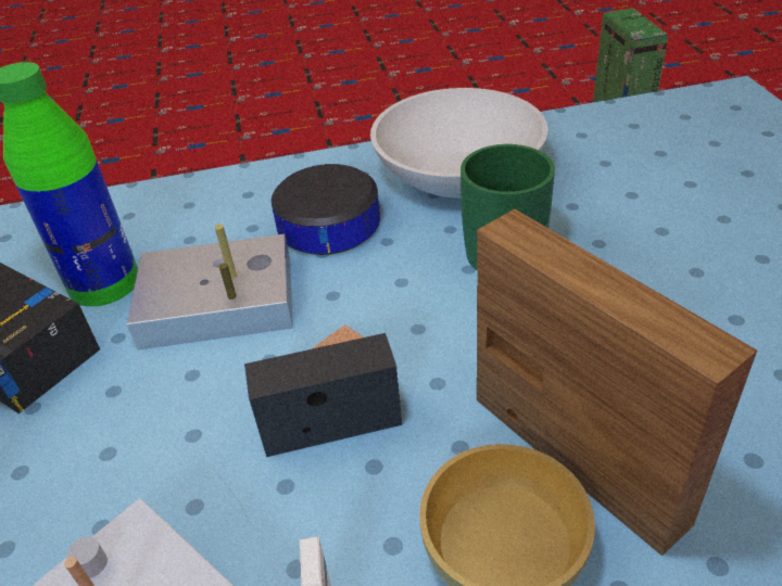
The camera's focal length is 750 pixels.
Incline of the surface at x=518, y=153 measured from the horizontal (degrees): 89
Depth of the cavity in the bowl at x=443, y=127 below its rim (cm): 4.3
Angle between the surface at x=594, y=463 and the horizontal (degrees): 90
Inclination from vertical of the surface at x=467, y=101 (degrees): 25
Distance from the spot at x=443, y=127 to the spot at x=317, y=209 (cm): 17.4
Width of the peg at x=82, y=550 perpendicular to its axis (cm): 1.4
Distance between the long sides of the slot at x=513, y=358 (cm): 1.8
